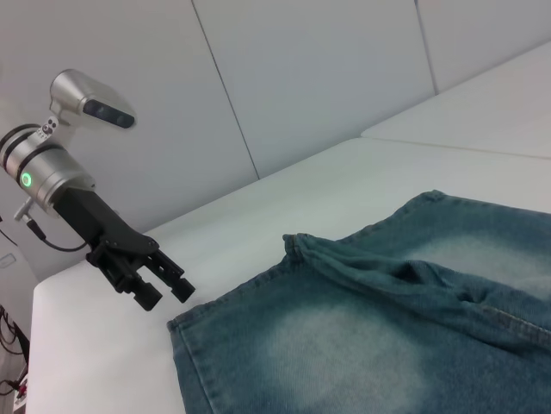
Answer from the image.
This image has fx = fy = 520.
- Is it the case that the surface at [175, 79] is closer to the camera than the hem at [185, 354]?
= no
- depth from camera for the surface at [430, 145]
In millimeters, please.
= 768
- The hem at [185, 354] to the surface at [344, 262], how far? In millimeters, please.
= 164
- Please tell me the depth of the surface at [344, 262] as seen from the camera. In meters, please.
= 0.473
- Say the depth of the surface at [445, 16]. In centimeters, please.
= 97.3
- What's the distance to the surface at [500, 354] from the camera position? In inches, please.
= 13.1
